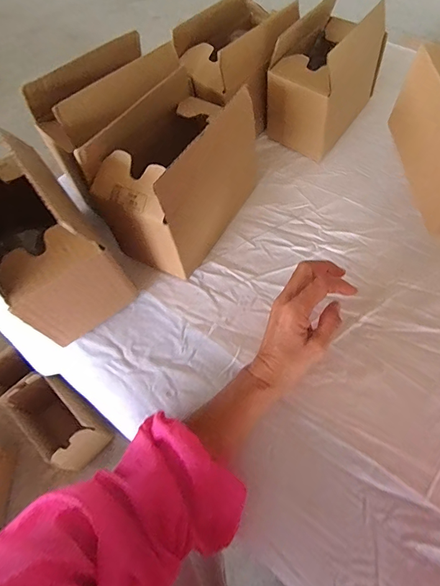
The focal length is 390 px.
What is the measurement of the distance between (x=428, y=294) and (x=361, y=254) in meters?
0.089

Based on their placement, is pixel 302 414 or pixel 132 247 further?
pixel 132 247

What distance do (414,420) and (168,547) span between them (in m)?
0.239

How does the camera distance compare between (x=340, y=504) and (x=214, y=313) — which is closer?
(x=340, y=504)

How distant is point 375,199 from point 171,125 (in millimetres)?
285

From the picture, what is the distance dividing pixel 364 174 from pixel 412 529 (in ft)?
1.340

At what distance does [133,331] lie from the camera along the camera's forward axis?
463 millimetres

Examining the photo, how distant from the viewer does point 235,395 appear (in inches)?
14.96

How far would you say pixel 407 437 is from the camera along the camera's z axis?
0.382 m

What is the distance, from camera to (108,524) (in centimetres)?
35.1

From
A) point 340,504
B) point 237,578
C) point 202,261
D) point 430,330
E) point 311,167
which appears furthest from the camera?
point 237,578

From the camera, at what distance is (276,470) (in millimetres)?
388

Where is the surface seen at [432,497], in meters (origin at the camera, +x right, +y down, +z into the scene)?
(0.188, 0.177, 0.362)

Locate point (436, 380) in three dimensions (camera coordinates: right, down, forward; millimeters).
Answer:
(221, 87, 398)

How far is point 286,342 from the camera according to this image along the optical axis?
36.9cm

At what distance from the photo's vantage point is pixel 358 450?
384 millimetres

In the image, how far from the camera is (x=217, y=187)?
0.441m

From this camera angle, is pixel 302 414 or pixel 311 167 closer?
pixel 302 414

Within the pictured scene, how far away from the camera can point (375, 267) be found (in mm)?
459

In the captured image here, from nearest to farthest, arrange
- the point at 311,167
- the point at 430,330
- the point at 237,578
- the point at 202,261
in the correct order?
the point at 430,330, the point at 202,261, the point at 311,167, the point at 237,578

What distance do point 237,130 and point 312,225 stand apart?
0.529 ft

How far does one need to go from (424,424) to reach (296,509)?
14.2 cm

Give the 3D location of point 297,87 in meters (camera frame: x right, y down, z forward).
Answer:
(0.101, -0.268, 0.468)
